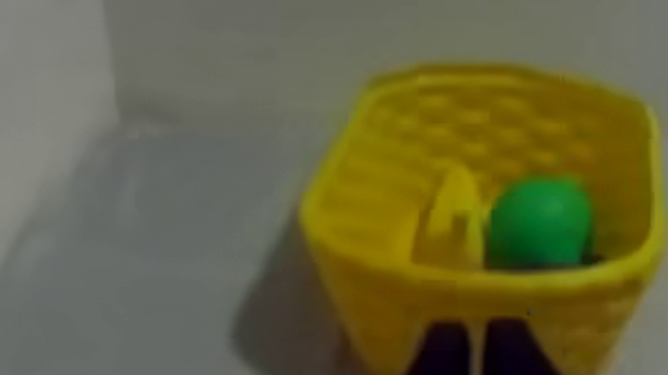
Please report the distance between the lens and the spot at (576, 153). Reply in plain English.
The camera sees the spot at (576, 153) at a depth of 58cm.

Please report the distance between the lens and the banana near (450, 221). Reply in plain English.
The camera sees the banana near (450, 221) at a depth of 56cm.

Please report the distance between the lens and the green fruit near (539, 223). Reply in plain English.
The camera sees the green fruit near (539, 223) at a depth of 52cm.

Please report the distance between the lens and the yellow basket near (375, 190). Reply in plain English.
The camera sees the yellow basket near (375, 190) at a depth of 57cm.

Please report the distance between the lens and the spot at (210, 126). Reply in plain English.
The camera sees the spot at (210, 126) at a depth of 79cm.

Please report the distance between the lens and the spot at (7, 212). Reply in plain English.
The camera sees the spot at (7, 212) at a depth of 63cm.

